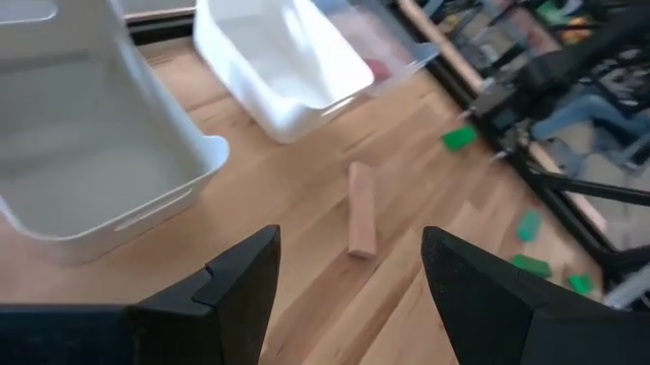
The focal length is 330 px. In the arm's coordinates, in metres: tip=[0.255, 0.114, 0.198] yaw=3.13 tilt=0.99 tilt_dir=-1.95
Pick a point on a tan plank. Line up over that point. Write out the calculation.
Tan plank: at (362, 207)
Where the gripper would land: (216, 328)
Offset right in the image ≈ 0.142 m
Offset up in the image ≈ 0.143 m
Image right, in the arm's axes = (cos(yaw), sin(yaw)) = (cos(3.13), sin(3.13)) = (-1.000, 0.012)
Image up, in the arm's axes = (-sin(yaw), cos(yaw)) = (-0.012, -1.000)
Move = offset right * image right + offset up * image up = 0.142 * (-1.000, 0.012) + 0.143 * (-0.012, -1.000) = (-0.144, -0.141) m
Target = tip + move = (0.255, 0.114) + (-0.144, -0.141) = (0.111, -0.027) m
Distance to move = sqrt((-0.144)^2 + (-0.141)^2) = 0.202 m
Lined up to begin with (within 0.02 m)? 0.202 >= 0.02, so no
